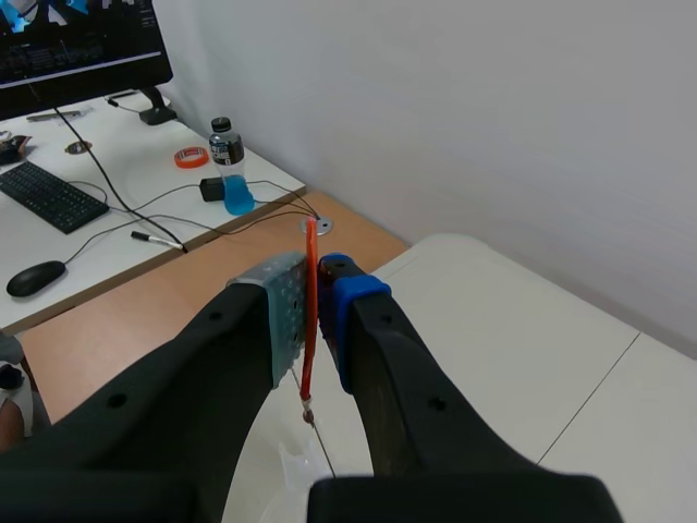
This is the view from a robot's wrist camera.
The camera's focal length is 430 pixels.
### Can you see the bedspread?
No.

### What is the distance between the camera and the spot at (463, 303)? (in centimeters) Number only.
50.8

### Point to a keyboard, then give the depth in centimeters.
(49, 196), 102.7cm

